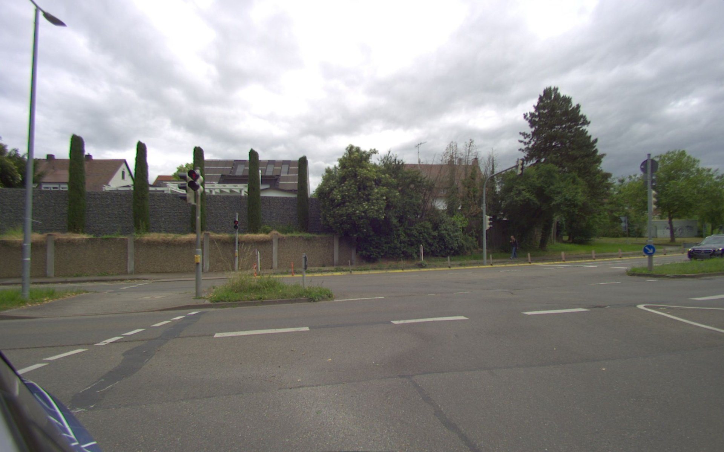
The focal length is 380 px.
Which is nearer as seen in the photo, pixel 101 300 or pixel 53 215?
pixel 101 300

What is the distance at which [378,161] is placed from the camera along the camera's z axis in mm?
27443

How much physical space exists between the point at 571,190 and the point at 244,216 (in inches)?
980

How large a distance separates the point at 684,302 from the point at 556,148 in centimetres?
3253

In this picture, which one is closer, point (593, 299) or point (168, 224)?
point (593, 299)

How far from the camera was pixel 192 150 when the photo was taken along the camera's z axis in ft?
80.8

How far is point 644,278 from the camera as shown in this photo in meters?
13.4

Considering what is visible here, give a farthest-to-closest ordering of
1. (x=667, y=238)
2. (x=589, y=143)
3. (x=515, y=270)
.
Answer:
(x=667, y=238), (x=589, y=143), (x=515, y=270)

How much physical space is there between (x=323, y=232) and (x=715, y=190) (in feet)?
181

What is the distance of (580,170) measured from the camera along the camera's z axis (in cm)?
3424

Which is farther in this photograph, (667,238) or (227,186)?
(667,238)

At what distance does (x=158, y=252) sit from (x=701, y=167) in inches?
2778

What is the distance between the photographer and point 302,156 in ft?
87.4

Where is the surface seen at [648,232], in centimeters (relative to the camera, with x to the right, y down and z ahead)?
(5544, 149, 7138)

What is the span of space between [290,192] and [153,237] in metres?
27.4

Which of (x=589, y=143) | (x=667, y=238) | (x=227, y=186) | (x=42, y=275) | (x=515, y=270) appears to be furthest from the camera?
(x=667, y=238)

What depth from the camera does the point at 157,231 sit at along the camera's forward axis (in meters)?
25.0

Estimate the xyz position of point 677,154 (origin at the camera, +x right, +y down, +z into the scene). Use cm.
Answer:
(4499, -952, 5279)

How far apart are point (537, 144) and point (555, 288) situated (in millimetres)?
27279

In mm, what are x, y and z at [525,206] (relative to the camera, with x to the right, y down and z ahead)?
(14505, -1489, 32177)

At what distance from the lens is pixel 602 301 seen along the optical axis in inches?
343

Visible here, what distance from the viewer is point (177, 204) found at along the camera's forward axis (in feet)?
83.3

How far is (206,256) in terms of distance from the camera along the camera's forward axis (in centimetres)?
2250
